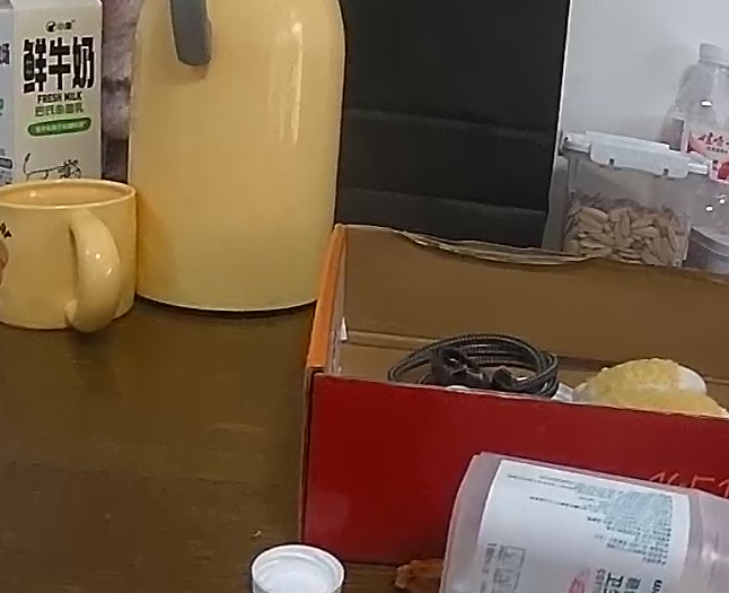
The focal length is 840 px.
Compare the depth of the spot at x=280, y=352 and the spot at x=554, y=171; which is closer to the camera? the spot at x=280, y=352
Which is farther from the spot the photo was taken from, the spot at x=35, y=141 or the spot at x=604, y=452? the spot at x=35, y=141
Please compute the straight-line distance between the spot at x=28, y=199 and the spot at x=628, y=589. approx. 45.5 centimeters
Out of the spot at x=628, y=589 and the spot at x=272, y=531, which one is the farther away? the spot at x=272, y=531
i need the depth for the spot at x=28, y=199 approx. 52.5 centimeters
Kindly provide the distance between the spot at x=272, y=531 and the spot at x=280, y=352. approx. 18.4 centimeters
